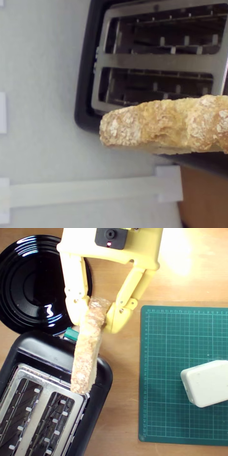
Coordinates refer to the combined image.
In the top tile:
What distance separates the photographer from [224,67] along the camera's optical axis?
38.8 cm

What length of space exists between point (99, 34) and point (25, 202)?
0.984 ft

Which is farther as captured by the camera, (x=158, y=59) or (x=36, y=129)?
(x=36, y=129)

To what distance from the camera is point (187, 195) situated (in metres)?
0.799

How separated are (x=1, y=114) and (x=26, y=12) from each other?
7.75 inches

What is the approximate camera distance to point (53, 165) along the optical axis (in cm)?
62.8

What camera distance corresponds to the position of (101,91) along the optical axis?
1.845ft

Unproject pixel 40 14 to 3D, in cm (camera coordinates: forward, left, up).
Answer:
(66.3, 13.4, 18.3)

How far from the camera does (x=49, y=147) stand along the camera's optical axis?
24.72 inches

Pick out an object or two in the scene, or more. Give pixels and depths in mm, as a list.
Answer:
- toaster (91, 97): 573 mm

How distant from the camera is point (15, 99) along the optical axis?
1.990 ft

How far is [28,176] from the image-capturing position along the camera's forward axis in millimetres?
596

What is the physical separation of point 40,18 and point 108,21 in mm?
169

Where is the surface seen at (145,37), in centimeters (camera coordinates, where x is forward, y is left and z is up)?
(55.1, -4.5, 11.2)

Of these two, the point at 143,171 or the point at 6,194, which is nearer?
the point at 6,194

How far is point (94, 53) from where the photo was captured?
0.577 m

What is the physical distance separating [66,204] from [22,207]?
0.089 metres

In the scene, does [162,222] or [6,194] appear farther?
[162,222]
